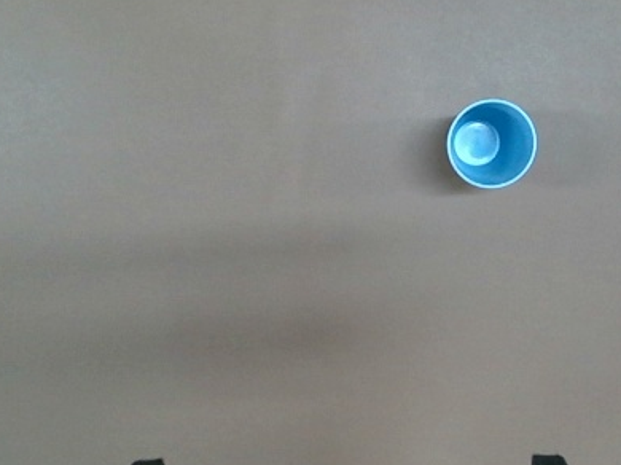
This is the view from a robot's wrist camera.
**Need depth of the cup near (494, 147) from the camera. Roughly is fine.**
Roughly 619 mm

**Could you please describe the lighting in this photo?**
The lighting is soft and somewhat dim, with faint shadows on the surface.

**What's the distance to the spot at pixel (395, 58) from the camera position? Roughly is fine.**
Roughly 635 mm

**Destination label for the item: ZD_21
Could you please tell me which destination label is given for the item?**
The destination label given is ZD_21.

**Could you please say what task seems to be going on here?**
Possibly reaching for a cup

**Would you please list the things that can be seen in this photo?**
A blue cup sits on a plain greyish-brown surface, with two dark tips, probably the gripper's, at the bottom edge.

